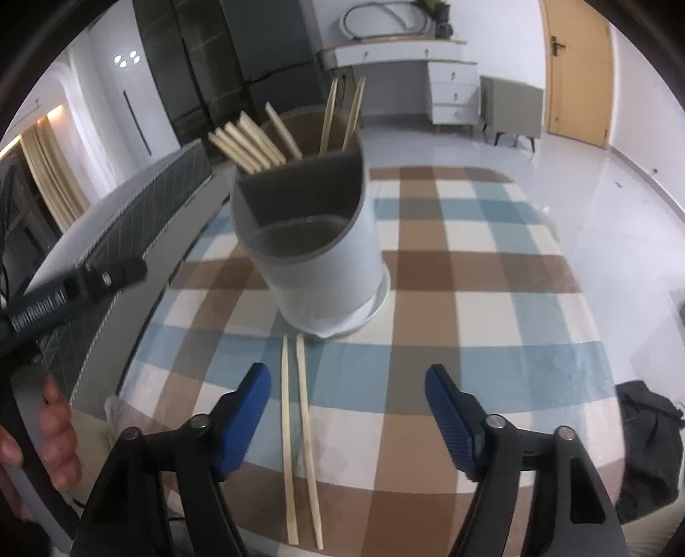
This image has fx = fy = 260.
Straight-line distance, the surface at <264, 265> to the surface at <298, 342>?
(A) 10 cm
(B) 18 cm
(C) 35 cm
=> A
Distance of the surface at <394, 299> from the lens?
(A) 27 cm
(B) 3 cm
(C) 6 cm
(D) 12 cm
=> A
How far off is the surface at <490, 386> from whoever took this picture?
(A) 31 cm
(B) 19 cm
=> B
Distance between the surface at <188, 123> and the surface at <303, 434> please
(A) 234 cm
(B) 483 cm
(C) 113 cm
(D) 55 cm
=> A
Tell me how much more distant the surface at <162, 182> is than the surface at <264, 265>.
(A) 53 cm
(B) 88 cm
=> A
how far the surface at <490, 386> from the surface at <162, 182>
(A) 223 cm
(B) 25 cm
(C) 51 cm
(D) 107 cm
=> D
Need the farther of the surface at <188, 123> and the surface at <298, 342> from the camera.
(A) the surface at <188, 123>
(B) the surface at <298, 342>
=> A
